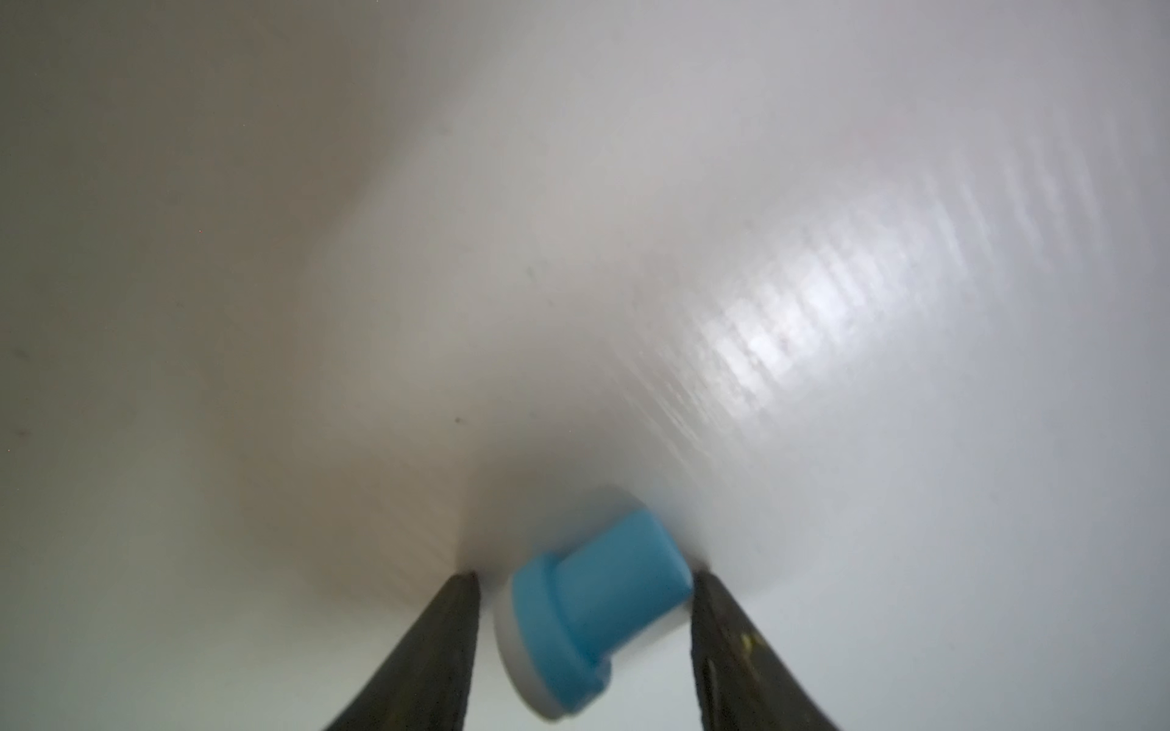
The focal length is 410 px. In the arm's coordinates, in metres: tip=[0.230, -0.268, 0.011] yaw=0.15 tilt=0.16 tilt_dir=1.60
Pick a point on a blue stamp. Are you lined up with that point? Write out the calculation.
Blue stamp: pixel (607, 589)
Where the gripper would land: (582, 594)
Error right in the image ≈ 0.005 m
Error up in the image ≈ 0.014 m
Image right, in the arm's axes = (cos(yaw), sin(yaw)) = (cos(0.15), sin(0.15)) = (0.989, 0.149)
Image up, in the arm's axes = (-sin(yaw), cos(yaw)) = (-0.149, 0.989)
Move = error right × image right + error up × image up = 0.005 × (0.989, 0.149) + 0.014 × (-0.149, 0.989) = (0.003, 0.015) m
Goal = tip + move = (0.230, -0.268) + (0.003, 0.015) = (0.233, -0.253) m
Distance to move = √(0.003² + 0.015²) = 0.015 m
Lined up (within 0.02 m)? 0.015 < 0.02, so yes
